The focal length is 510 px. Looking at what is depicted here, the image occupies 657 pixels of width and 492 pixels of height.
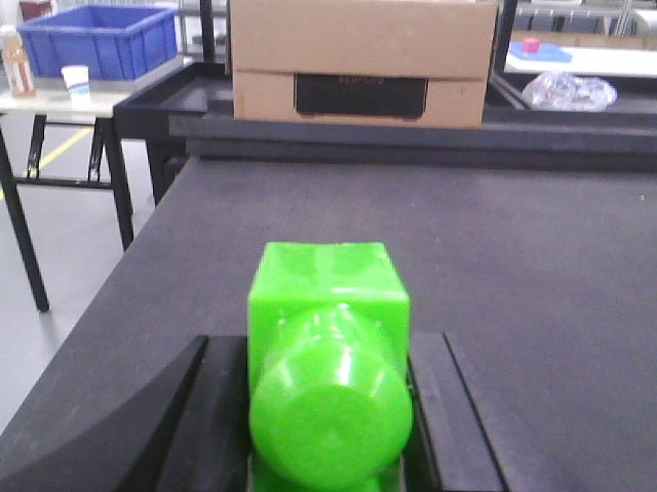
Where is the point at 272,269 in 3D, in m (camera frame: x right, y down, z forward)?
(-0.010, 0.010, 0.110)

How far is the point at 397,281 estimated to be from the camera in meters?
0.106

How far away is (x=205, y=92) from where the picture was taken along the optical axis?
1611 millimetres

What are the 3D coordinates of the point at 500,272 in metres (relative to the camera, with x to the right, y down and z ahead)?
(0.238, 0.064, 0.657)

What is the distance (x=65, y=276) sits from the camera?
6.038ft

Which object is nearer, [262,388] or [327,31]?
[262,388]

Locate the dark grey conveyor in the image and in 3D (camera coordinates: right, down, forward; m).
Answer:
[494,267], at (0.233, 0.058, 0.667)

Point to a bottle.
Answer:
(11,62)

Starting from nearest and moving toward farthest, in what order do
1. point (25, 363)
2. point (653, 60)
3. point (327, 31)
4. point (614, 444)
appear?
1. point (614, 444)
2. point (327, 31)
3. point (25, 363)
4. point (653, 60)

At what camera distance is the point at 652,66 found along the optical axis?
2.021 m

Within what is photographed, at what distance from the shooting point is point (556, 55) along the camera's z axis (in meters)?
2.084

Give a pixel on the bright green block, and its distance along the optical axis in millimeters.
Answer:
(330, 337), 87 millimeters

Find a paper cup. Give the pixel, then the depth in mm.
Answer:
(74, 80), 1362 mm

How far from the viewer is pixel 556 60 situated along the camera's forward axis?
2026 millimetres

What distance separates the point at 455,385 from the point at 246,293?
526 millimetres

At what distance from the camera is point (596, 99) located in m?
1.551

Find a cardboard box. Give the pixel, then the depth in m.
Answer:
(361, 56), 0.893 m

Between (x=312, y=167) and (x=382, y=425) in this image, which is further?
(x=312, y=167)

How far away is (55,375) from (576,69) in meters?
2.043

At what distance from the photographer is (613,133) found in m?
0.925

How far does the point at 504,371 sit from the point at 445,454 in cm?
47.1

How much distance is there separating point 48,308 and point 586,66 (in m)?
2.142

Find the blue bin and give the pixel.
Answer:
(98,39)
